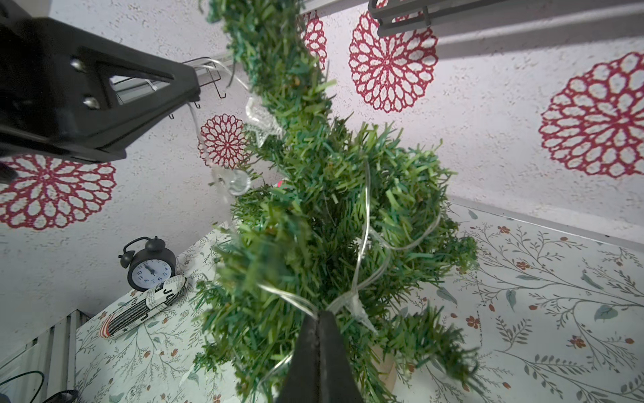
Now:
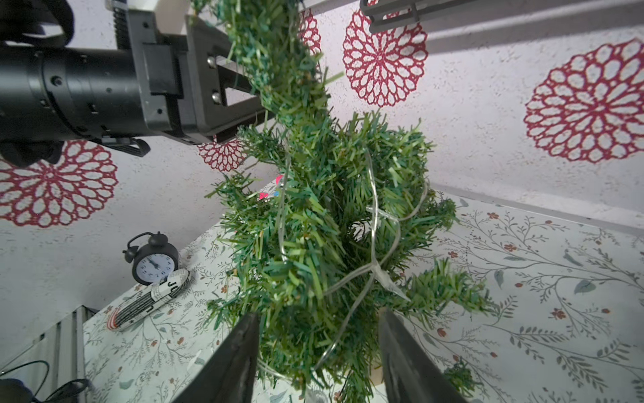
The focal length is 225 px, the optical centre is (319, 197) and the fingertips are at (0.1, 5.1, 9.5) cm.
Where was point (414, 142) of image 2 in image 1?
[422, 166]
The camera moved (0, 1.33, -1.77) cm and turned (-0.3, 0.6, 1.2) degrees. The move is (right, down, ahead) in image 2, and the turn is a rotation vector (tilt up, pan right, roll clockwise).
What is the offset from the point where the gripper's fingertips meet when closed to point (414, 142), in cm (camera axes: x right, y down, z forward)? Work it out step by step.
Match in image 1: (422, 166)
Lens distortion: small, but non-square pixels can throw off triangulation
Depth by eye: about 16.0 cm
Right of the camera: about 6.7 cm
Down from the camera: about -3.6 cm
Offset = (right, down, depth) - fingertips = (6.7, -3.6, 16.0) - (0.1, 5.1, 9.5) = (6.6, -8.7, 6.5) cm
Between the fingers? no
